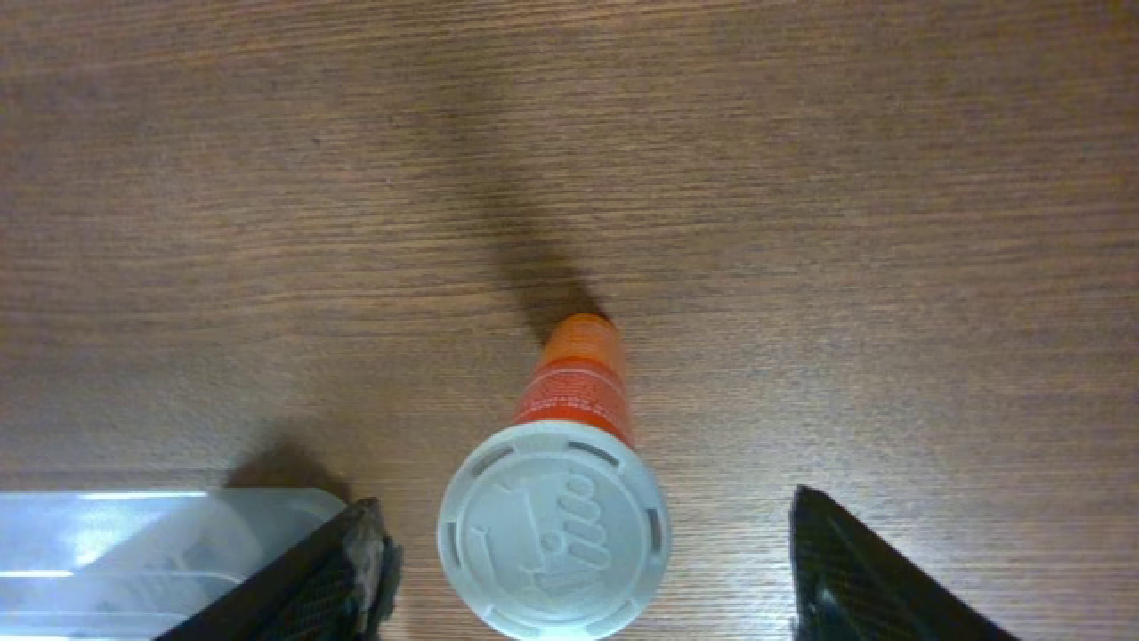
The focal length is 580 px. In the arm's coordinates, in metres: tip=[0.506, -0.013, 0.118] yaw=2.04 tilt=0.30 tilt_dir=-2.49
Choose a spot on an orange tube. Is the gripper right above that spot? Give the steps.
Orange tube: at (575, 390)
Spot straight below the gripper: (563, 530)
Offset right in the image ~ 0.001 m
Offset up in the image ~ 0.019 m
Image right, in the arm's axes = (cos(yaw), sin(yaw)) = (cos(2.04), sin(2.04)) = (-0.452, 0.892)
Image up, in the arm's axes = (-sin(yaw), cos(yaw)) = (-0.892, -0.452)
Move = offset right * image right + offset up * image up = 0.001 * (-0.452, 0.892) + 0.019 * (-0.892, -0.452) = (-0.017, -0.008) m
Goal = tip + move = (0.506, -0.013) + (-0.017, -0.008) = (0.489, -0.021) m
Length of the move = sqrt((-0.017)**2 + (-0.008)**2) = 0.019 m
Lined up (within 0.02 m)? 0.019 < 0.02, so yes
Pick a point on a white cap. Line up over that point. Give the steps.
White cap: at (556, 536)
Spot straight below the gripper: (563, 530)
Offset right in the image ~ -0.001 m
Offset up in the image ~ 0.005 m
Image right, in the arm's axes = (cos(yaw), sin(yaw)) = (cos(2.04), sin(2.04)) = (-0.452, 0.892)
Image up, in the arm's axes = (-sin(yaw), cos(yaw)) = (-0.892, -0.452)
Move = offset right * image right + offset up * image up = -0.001 * (-0.452, 0.892) + 0.005 * (-0.892, -0.452) = (-0.004, -0.003) m
Goal = tip + move = (0.506, -0.013) + (-0.004, -0.003) = (0.502, -0.016) m
Length of the move = sqrt((-0.004)**2 + (-0.003)**2) = 0.005 m
Lined up before the move (within 0.02 m)? 0.005 < 0.02, so yes
